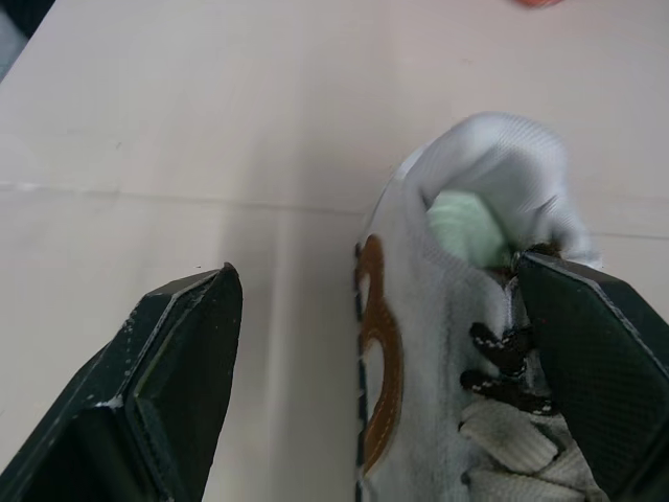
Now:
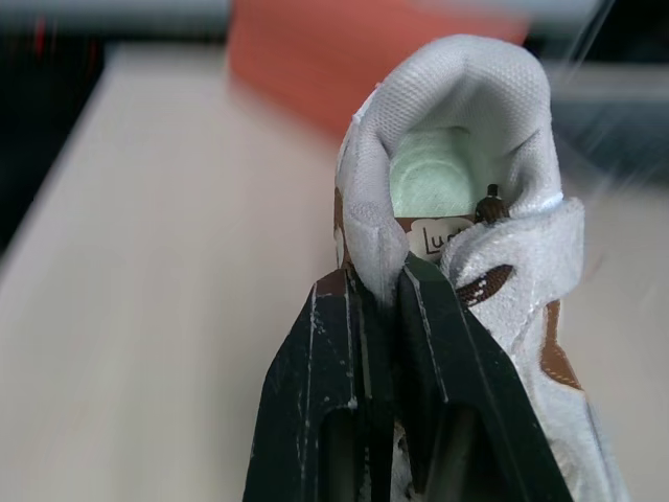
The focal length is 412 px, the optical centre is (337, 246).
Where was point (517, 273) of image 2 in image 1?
moved
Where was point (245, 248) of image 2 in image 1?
[310, 55]
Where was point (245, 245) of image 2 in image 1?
[310, 52]
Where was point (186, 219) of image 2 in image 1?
[242, 18]
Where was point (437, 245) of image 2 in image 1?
moved
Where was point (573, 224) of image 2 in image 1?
moved
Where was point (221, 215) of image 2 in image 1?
[284, 18]
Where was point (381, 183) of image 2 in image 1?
moved
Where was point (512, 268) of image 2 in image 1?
moved
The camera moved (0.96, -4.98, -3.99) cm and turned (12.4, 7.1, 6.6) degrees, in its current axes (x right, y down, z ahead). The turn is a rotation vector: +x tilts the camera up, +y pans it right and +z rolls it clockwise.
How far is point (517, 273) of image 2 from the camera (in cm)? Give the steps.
Same point in image 1: it moved, so can't triangulate
Depth ≈ 9.1 cm
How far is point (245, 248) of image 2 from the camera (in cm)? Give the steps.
Same point in image 1: (310, 55)
Lens distortion: small
Corrected for the turn = (310, 55) rotated by (-12.4, -7.1, -6.6) degrees = (246, 159)
Shift in y = 159 - 248 = -89 px
Pixels from centre = 159 - 246 = -87 px
Depth = (focal length × move down - pixels from centre × move ahead) / shift = (412 × (-4.98) - (-87) × (-3.99)) / (-89) = (-2051.76 - 347.13) / (-89) = -2398.89 / (-89) = 27.0 cm
